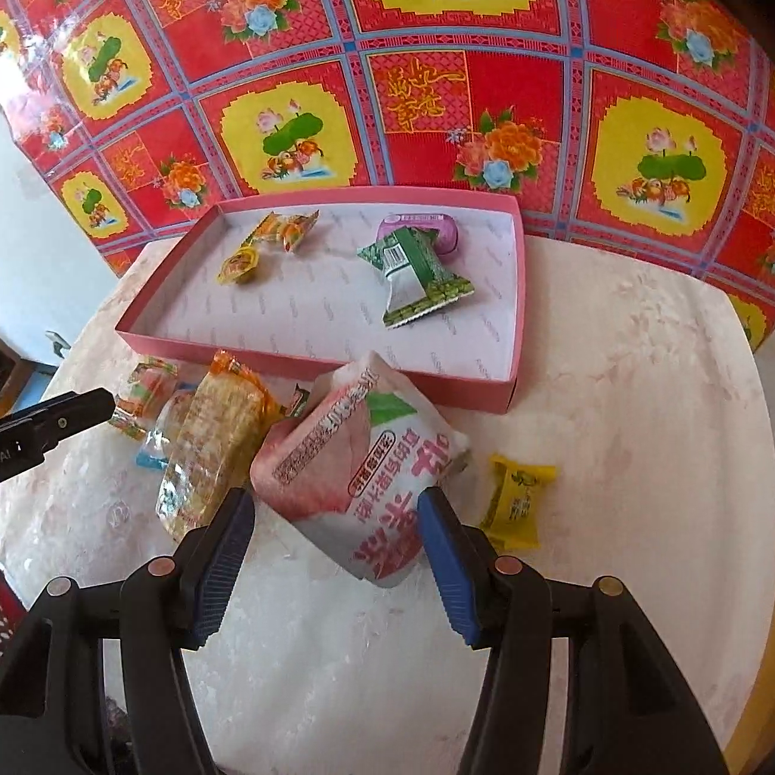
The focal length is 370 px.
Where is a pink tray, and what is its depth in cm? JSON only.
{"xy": [308, 316], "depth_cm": 24.1}
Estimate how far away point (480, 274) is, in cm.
22.6
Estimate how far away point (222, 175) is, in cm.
28.5
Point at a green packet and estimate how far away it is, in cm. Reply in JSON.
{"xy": [424, 286], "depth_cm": 20.1}
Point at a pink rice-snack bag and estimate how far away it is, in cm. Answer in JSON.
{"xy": [344, 472], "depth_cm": 12.4}
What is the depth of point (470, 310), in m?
0.212
